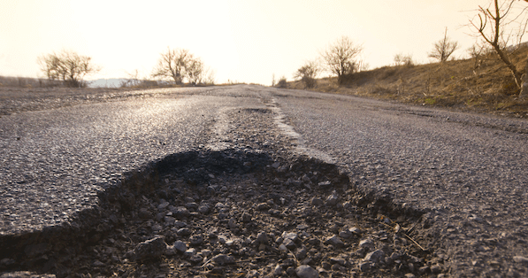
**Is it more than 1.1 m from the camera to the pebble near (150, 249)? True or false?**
false

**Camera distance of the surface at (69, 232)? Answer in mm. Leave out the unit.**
647

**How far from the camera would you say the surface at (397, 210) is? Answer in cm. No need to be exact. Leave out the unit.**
72

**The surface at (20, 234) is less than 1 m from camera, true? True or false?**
true

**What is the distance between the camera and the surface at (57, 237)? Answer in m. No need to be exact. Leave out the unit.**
0.64

